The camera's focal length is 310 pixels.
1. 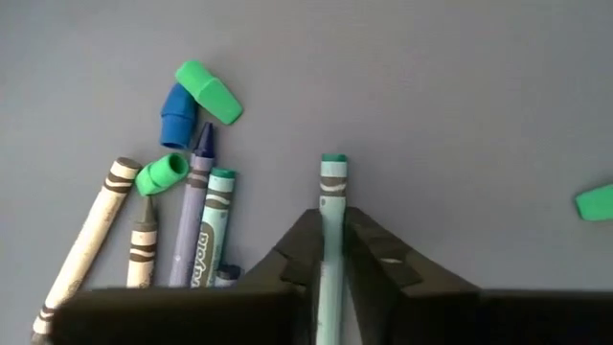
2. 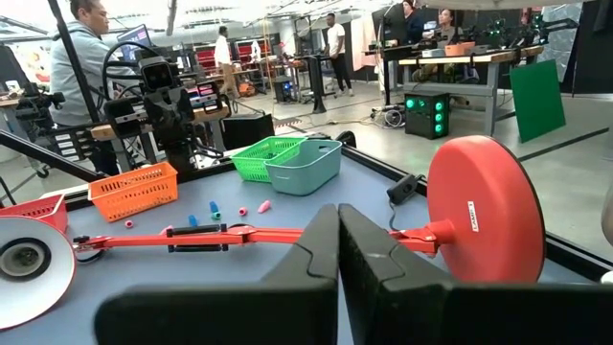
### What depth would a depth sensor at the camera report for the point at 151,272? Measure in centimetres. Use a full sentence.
Seen from the camera, the point at 151,272 lies at a depth of 40.1 cm.

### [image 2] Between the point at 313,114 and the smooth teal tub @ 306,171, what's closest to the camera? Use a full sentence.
Checking the point at 313,114 against the smooth teal tub @ 306,171, the one with less depth is the smooth teal tub @ 306,171.

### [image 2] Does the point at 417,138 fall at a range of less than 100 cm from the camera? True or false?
false

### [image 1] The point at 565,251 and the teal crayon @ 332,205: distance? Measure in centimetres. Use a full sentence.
The teal crayon @ 332,205 lies at a distance from the point at 565,251 of about 7.4 cm.

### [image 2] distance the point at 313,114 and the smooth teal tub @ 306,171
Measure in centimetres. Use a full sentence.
The 3D distance between the point at 313,114 and the smooth teal tub @ 306,171 comes to 456.7 cm.

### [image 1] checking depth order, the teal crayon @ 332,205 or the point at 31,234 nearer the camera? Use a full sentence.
Between the teal crayon @ 332,205 and the point at 31,234, the one that comes first in depth is the teal crayon @ 332,205.

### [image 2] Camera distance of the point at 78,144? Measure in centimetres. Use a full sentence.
From the lens, the point at 78,144 is about 180.2 cm away.

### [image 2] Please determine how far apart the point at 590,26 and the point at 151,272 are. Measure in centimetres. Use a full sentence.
Going straight from the point at 590,26 to the point at 151,272 covers 485.3 cm.

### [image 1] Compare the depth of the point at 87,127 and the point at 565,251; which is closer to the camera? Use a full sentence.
Between the point at 87,127 and the point at 565,251, the one closer to the camera is the point at 565,251.

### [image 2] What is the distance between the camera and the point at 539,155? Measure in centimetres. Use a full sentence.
The range from the camera to the point at 539,155 is 256.9 cm.

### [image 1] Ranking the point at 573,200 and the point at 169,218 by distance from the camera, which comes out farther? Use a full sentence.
Of the point at 573,200 and the point at 169,218, the camera is farther from the point at 169,218.

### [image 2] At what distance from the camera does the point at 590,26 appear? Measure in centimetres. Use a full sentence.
The point at 590,26 lies at roughly 343.5 cm from the camera.

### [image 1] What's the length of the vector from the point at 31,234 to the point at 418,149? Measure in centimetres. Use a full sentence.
The distance separating the point at 31,234 and the point at 418,149 is roughly 15.8 cm.

